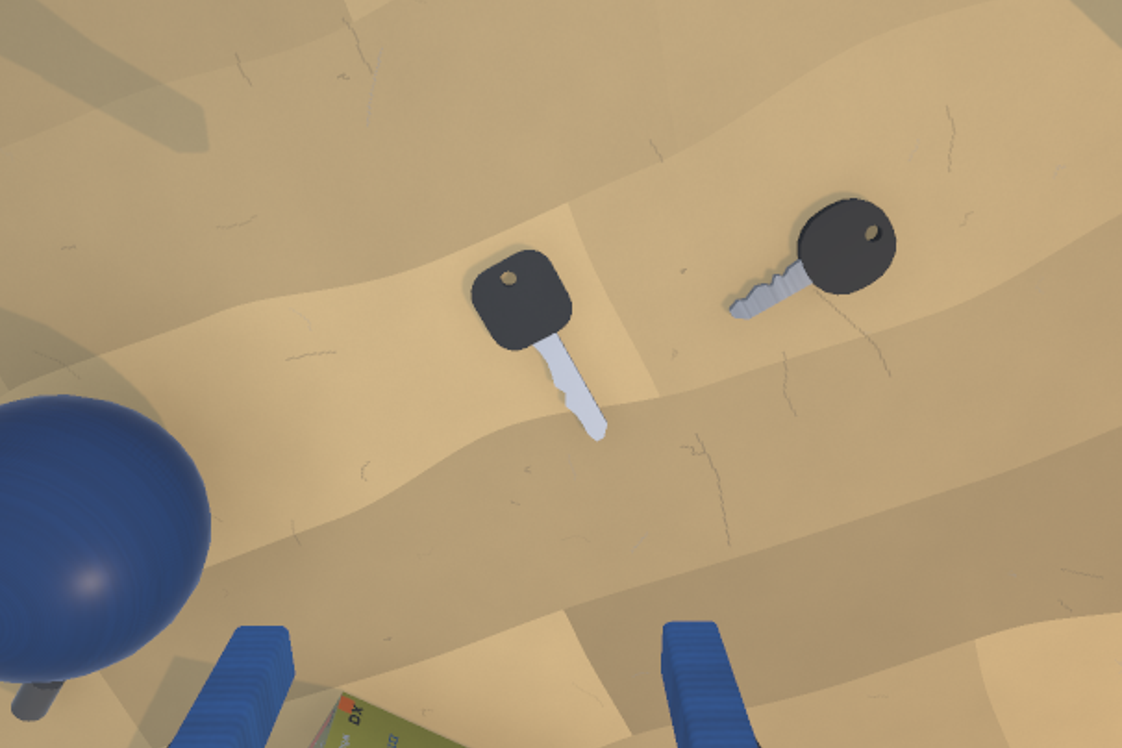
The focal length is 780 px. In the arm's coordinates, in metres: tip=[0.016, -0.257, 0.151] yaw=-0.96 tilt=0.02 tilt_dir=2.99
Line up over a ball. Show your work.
Ball: pixel (62, 537)
Going straight down, the gripper lands at: (512, 364)
Error right in the picture ≈ -0.090 m
Error up in the picture ≈ -0.015 m
Picture right, in the arm's axes = (cos(yaw), sin(yaw)) = (cos(-0.96), sin(-0.96)) = (0.574, -0.819)
Picture up, in the arm's axes = (-sin(yaw), cos(yaw)) = (0.819, 0.574)
Move = error right · picture right + error up · picture up = -0.090 · (0.574, -0.819) + (-0.015) · (0.819, 0.574) = (-0.064, 0.065) m
Goal = tip + move = (0.016, -0.257) + (-0.064, 0.065) = (-0.048, -0.192) m
Length of the move = √((-0.064)² + 0.065²) = 0.091 m
Lined up to begin with (within 0.02 m)? 0.091 ≥ 0.02, so no
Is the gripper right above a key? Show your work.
Key: pixel (536, 324)
Going straight down, the gripper lands at: (512, 364)
Error right in the picture ≈ 0.006 m
Error up in the picture ≈ 0.012 m
Picture right, in the arm's axes = (cos(yaw), sin(yaw)) = (cos(-0.96), sin(-0.96)) = (0.574, -0.819)
Picture up, in the arm's axes = (-sin(yaw), cos(yaw)) = (0.819, 0.574)
Move = error right · picture right + error up · picture up = 0.006 · (0.574, -0.819) + 0.012 · (0.819, 0.574) = (0.013, 0.002) m
Goal = tip + move = (0.016, -0.257) + (0.013, 0.002) = (0.029, -0.255) m
Length of the move = √(0.013² + 0.002²) = 0.013 m
Lined up (within 0.02 m)? 0.013 < 0.02, so yes
